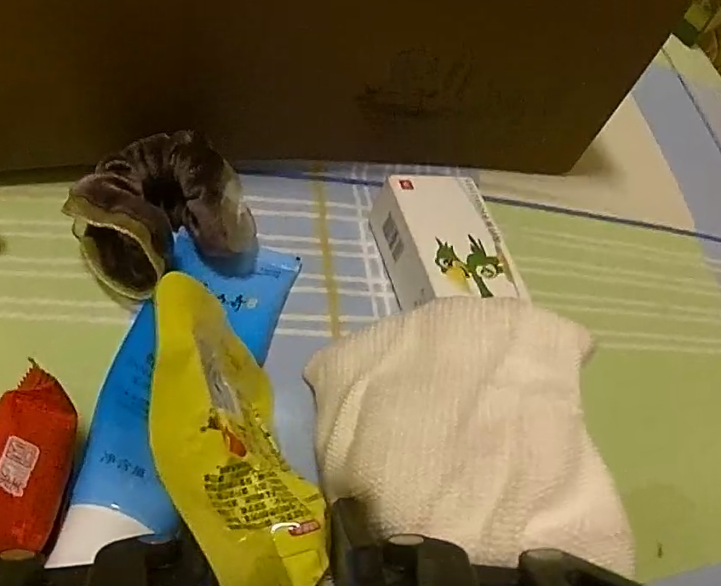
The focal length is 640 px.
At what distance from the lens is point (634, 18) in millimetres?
225

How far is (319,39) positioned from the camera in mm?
206

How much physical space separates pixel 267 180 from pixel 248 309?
66mm

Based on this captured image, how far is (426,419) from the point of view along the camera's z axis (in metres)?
0.153

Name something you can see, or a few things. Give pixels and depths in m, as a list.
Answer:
- white medicine box (443, 247): 0.225 m
- yellow snack pouch (231, 431): 0.128 m
- white cloth (460, 422): 0.151 m
- dark scrunchie (157, 200): 0.201 m
- red packet (16, 468): 0.129 m
- open brown cardboard box (209, 30): 0.191 m

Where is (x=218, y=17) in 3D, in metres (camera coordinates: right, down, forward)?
(-0.043, -0.089, 0.187)

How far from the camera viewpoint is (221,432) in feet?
0.411

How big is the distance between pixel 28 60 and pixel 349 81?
113 mm

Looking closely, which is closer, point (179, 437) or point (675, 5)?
point (179, 437)

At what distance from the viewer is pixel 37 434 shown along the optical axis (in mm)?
136

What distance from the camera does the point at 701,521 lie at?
22.5cm

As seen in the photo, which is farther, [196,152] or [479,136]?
[479,136]

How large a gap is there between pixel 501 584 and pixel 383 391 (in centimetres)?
7.7

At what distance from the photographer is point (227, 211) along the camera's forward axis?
0.203m

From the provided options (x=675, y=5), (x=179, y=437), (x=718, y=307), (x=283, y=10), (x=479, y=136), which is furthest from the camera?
(x=718, y=307)

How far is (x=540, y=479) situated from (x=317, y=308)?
11.1cm

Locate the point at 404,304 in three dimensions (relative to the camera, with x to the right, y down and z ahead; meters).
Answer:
(0.016, 0.004, 0.233)

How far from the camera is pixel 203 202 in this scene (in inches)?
7.93
